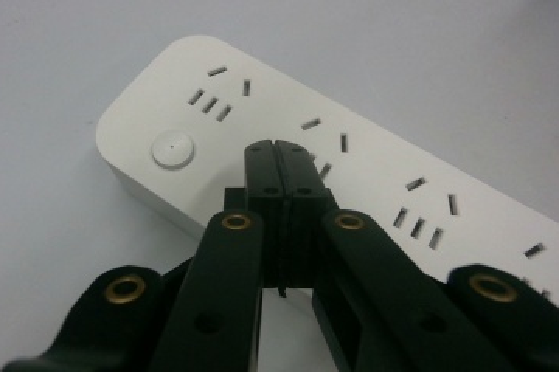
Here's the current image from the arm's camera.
estimated width of the round white button - 1.4 cm
distance from camera to the round white button - 11.6 cm
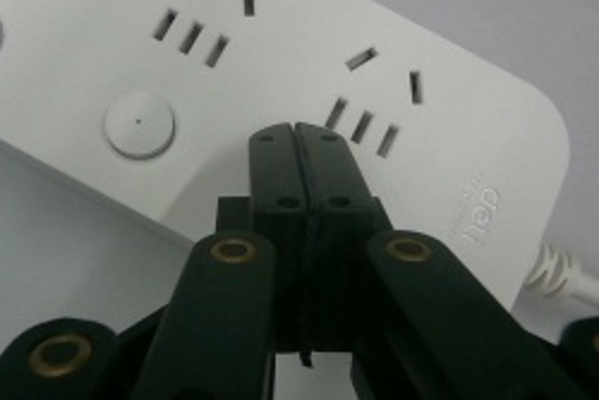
estimated width of the button - 1.4 cm
distance from camera to the button - 10.8 cm
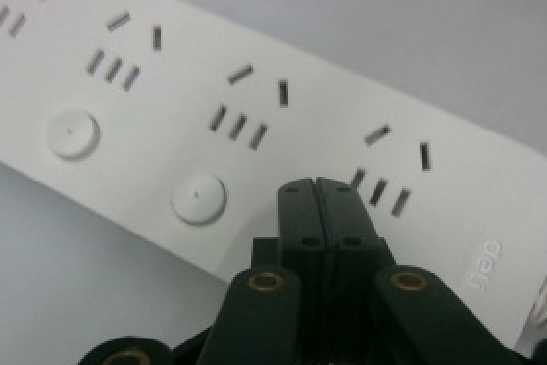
estimated width of the round button - 1.4 cm
distance from camera to the round button - 11.3 cm
